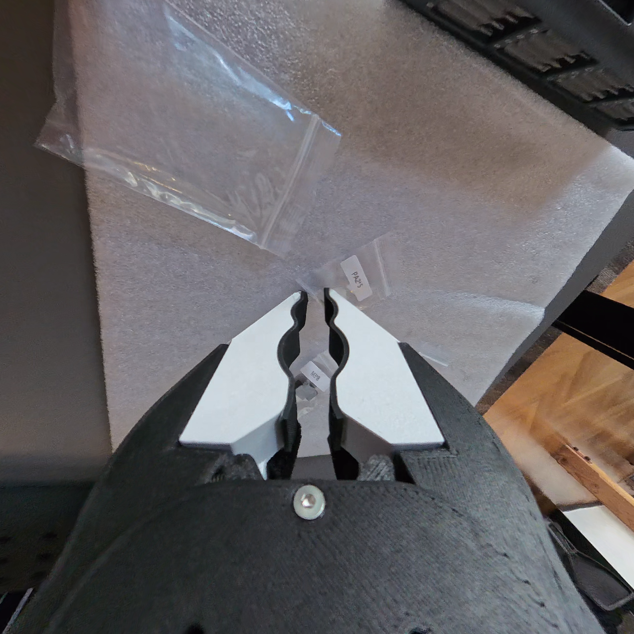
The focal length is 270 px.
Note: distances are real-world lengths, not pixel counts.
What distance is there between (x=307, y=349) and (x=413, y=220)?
0.102 meters

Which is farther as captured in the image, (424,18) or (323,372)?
(323,372)

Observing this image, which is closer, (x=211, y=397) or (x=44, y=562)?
(x=211, y=397)

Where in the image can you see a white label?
[356,274]

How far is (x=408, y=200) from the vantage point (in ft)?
0.474

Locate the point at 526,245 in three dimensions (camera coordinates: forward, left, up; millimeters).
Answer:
(186, -147, 50)

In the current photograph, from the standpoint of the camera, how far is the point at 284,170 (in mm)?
120

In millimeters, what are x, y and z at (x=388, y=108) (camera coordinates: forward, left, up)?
(119, -32, 94)

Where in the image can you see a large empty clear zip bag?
(192, 144)

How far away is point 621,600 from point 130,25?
413.2cm

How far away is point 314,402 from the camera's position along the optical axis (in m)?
0.207

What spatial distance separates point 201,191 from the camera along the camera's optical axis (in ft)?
0.379

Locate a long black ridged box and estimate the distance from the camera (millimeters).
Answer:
(548, 51), 108 millimeters

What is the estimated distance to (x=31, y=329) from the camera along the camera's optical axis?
0.126 metres

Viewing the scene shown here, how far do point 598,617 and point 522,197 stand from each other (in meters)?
3.889

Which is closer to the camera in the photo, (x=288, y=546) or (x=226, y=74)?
(x=288, y=546)

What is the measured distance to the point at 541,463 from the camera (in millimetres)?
2805

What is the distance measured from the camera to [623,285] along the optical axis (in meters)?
1.528

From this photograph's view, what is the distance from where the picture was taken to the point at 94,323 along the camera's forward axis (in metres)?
0.132

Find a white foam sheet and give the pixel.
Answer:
(411, 171)

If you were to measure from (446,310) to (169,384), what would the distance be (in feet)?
0.638
